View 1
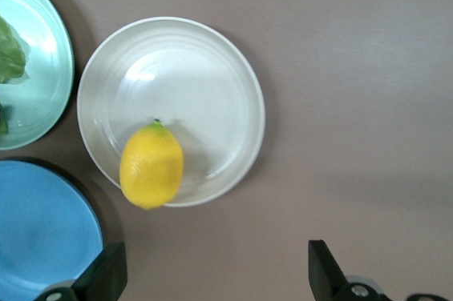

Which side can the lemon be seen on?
left

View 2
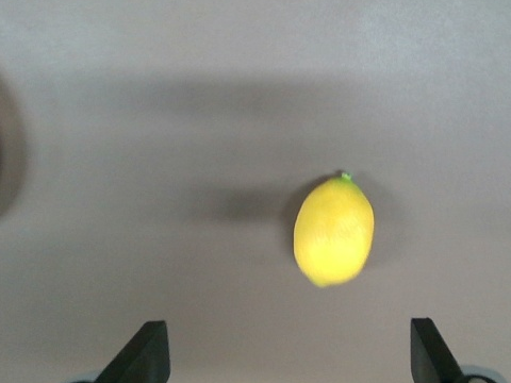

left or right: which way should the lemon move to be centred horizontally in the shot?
left

